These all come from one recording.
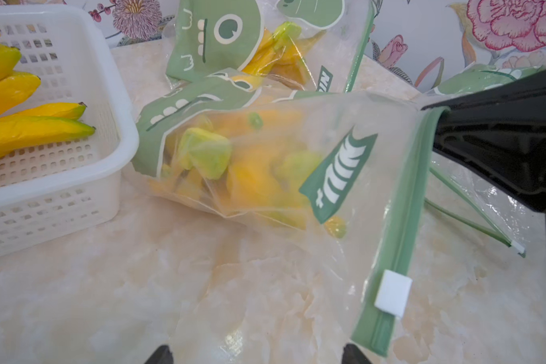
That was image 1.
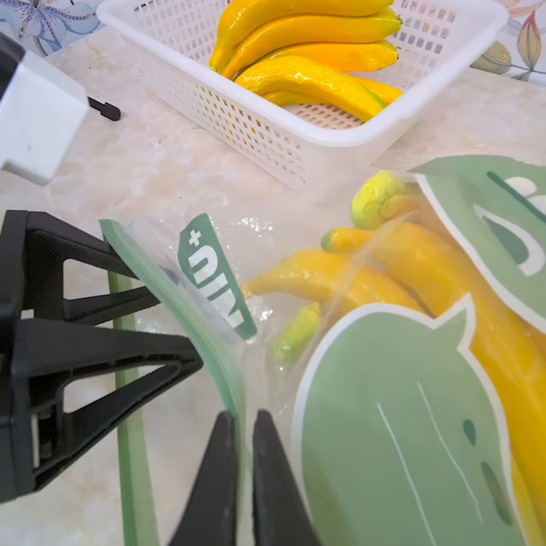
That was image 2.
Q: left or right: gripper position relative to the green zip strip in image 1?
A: left
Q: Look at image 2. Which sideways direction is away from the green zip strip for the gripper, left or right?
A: right
